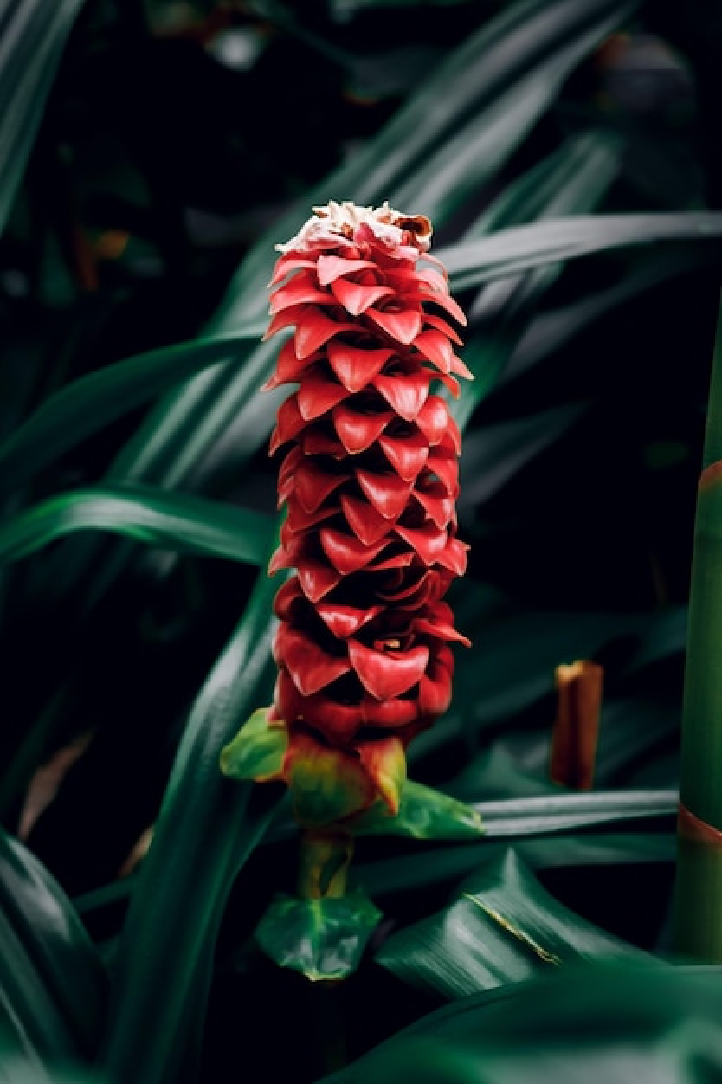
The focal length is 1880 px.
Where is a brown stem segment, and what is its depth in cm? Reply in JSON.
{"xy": [577, 724], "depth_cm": 69.6}
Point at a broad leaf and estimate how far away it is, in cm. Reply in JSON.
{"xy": [497, 934], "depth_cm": 57.6}
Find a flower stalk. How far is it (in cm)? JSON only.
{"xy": [357, 551], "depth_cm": 53.2}
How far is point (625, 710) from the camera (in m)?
0.787
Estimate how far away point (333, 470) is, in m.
0.538
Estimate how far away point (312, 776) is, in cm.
55.9
